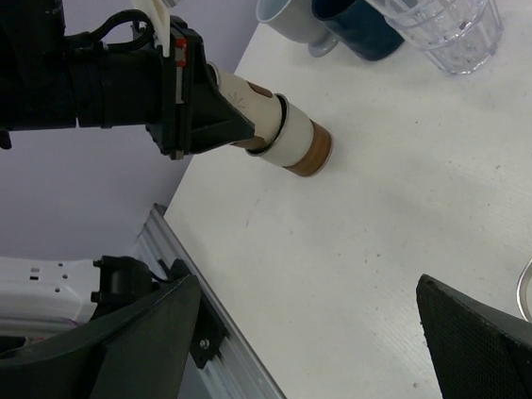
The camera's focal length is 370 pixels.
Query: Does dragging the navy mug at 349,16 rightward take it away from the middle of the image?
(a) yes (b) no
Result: a
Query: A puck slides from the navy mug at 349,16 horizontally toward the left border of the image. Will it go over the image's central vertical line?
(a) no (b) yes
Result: b
